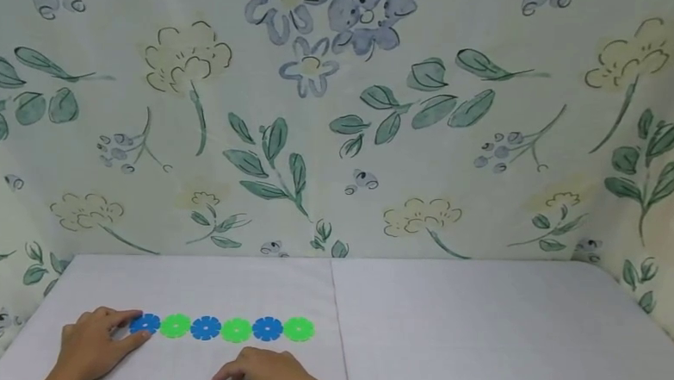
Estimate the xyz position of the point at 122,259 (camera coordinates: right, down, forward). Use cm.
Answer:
(-40.9, 14.6, 71.3)

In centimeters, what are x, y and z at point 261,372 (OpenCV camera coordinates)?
(-8.9, 24.3, 46.2)

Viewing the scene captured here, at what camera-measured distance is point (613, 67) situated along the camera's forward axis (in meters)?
0.619

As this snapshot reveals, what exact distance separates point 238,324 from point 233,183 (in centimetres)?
25.5

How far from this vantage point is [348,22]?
0.540 meters

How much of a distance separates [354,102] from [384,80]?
5.2 centimetres

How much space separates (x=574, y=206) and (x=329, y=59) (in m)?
0.503

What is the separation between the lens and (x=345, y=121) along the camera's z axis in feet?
2.037

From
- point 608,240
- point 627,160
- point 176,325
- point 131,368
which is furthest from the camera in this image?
point 608,240

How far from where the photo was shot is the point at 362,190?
0.697 m

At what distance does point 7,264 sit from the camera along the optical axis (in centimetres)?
54.2

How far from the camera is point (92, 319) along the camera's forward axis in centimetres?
54.2

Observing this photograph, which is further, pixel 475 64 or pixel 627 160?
pixel 627 160

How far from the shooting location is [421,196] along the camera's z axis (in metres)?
0.717

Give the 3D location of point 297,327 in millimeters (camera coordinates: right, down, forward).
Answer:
(-61, 239, 620)

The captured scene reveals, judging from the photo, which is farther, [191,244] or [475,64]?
[191,244]

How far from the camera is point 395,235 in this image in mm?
762

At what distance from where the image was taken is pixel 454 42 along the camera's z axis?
0.575 meters

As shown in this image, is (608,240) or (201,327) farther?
(608,240)

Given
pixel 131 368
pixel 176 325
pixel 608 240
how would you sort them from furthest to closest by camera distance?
pixel 608 240 → pixel 176 325 → pixel 131 368

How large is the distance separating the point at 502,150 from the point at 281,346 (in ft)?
1.563

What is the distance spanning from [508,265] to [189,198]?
60.2 centimetres

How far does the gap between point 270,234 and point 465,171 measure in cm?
34.9
